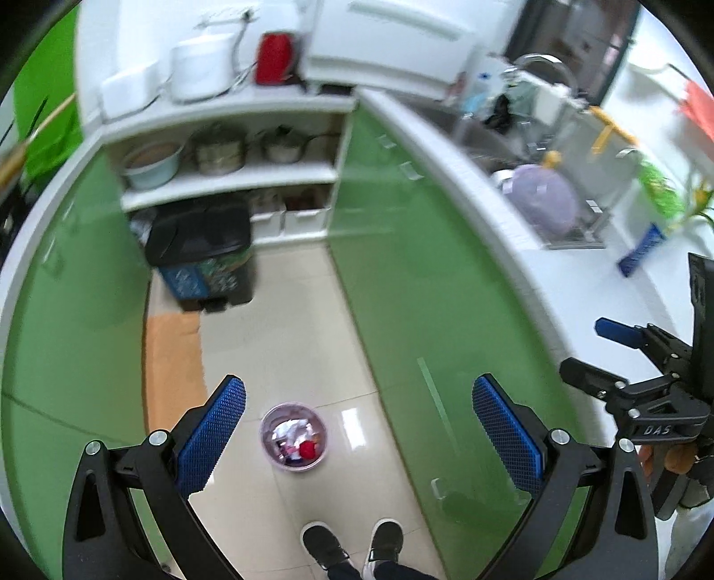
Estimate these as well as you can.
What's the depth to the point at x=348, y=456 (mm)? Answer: Approx. 876 millimetres.
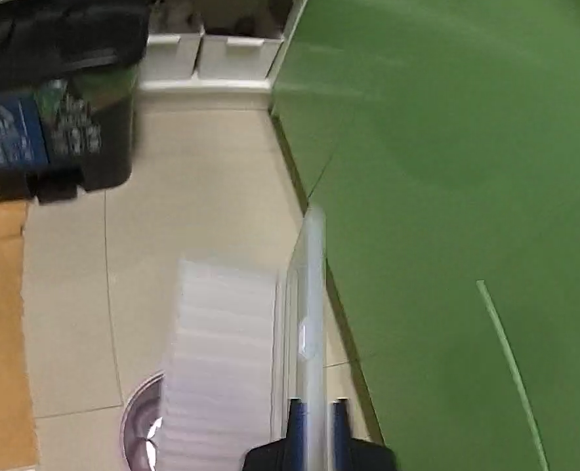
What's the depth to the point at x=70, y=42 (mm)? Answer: Approx. 596 millimetres.
